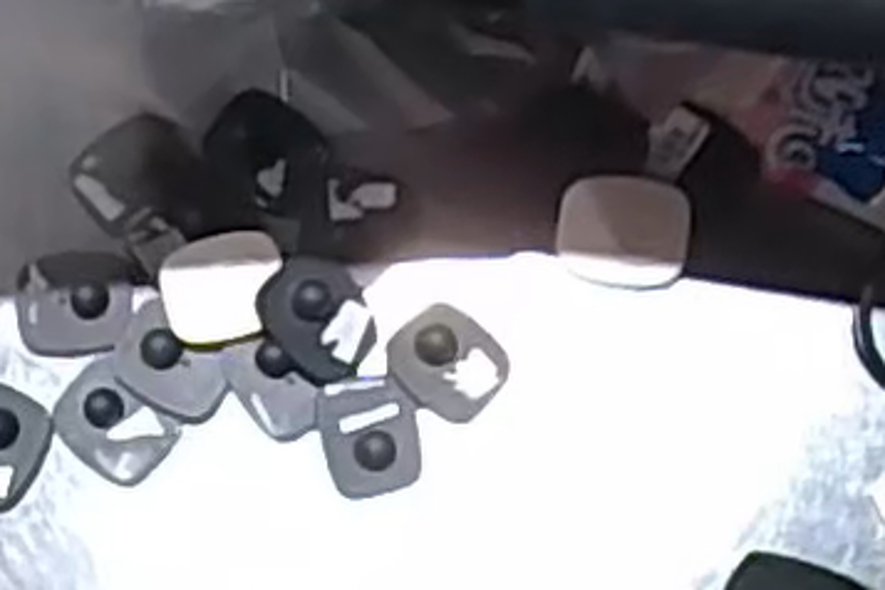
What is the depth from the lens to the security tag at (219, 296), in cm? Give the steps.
Edges: (158, 269), (279, 269)
Actual size across the line of sight ≈ 4.6 cm
Size in pixels = 279 − 158 = 121 px
Focal length ≈ 1570 px
Depth = focal length × actual size / size in pixels = 1570 × 4.6 / 121 = 59.7 cm
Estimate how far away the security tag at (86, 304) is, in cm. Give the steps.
Edges: (14, 304), (136, 304)
Actual size across the line of sight ≈ 4.7 cm
Size in pixels = 136 − 14 = 122 px
Depth = focal length × actual size / size in pixels = 1570 × 4.7 / 122 = 60.5 cm
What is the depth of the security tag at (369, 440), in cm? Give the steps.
Edges: (369, 380), (369, 498)
Actual size across the line of sight ≈ 4.5 cm
Size in pixels = 498 − 380 = 118 px
Depth = focal length × actual size / size in pixels = 1570 × 4.5 / 118 = 59.9 cm
